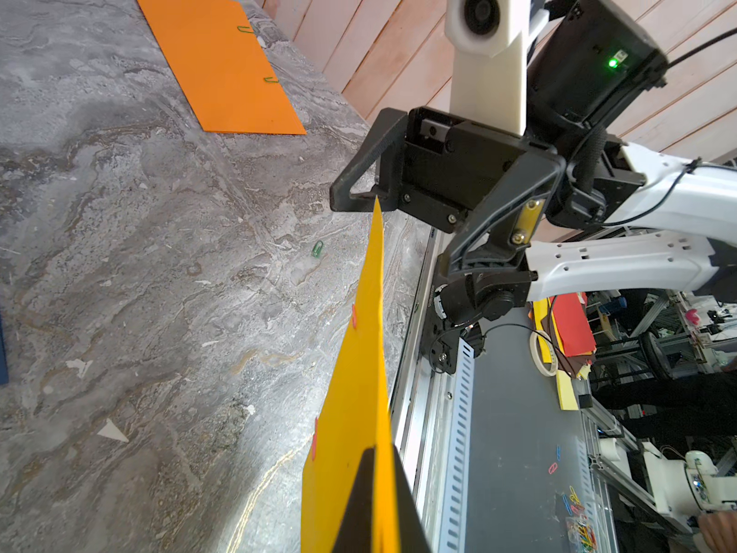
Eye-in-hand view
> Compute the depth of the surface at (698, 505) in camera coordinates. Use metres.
I'd estimate 0.656m.
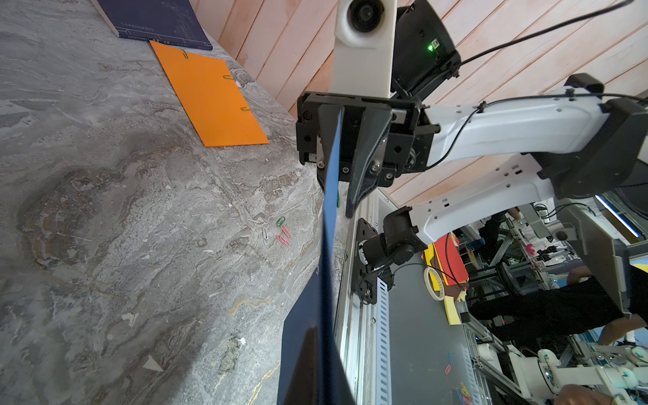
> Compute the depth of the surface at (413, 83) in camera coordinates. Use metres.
I'd estimate 0.226m.
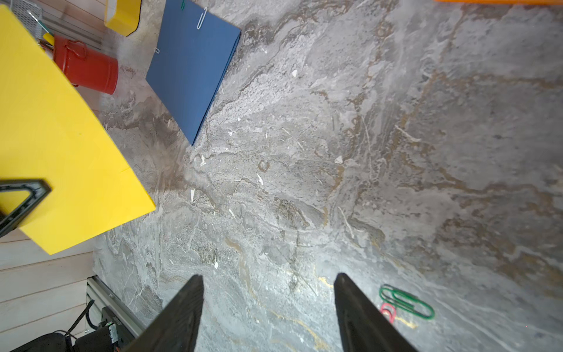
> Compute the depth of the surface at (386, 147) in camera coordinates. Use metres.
I'd estimate 0.129m.
